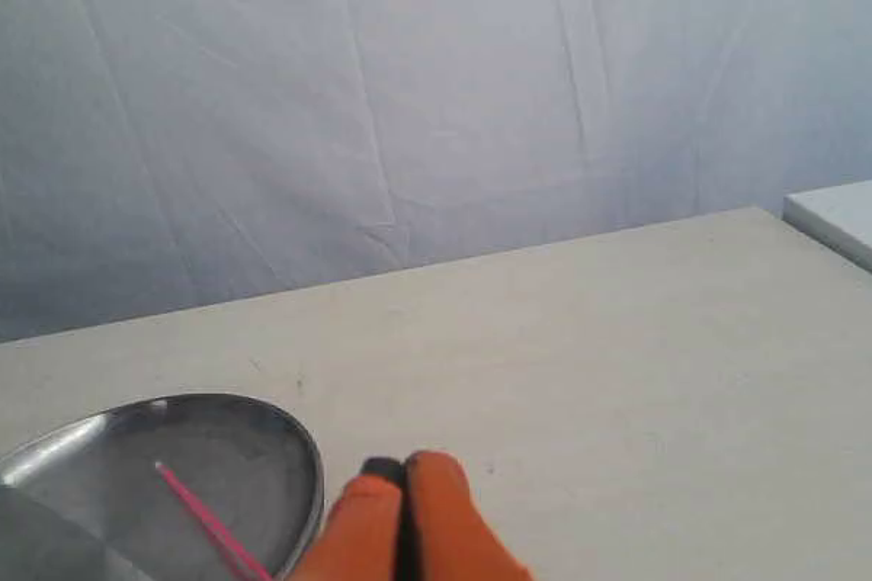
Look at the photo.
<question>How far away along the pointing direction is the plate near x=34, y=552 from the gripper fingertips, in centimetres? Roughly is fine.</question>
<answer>24 centimetres</answer>
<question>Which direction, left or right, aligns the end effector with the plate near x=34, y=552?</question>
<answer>Left</answer>
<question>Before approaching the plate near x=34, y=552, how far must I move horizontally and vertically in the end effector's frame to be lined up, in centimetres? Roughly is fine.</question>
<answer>21 centimetres to the left, then 20 centimetres down</answer>
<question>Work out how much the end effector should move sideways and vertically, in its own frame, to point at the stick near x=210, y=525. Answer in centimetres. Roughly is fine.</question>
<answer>11 centimetres to the left, then 18 centimetres down</answer>
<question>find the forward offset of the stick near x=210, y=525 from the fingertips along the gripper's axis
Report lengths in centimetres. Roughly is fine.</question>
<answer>24 centimetres</answer>
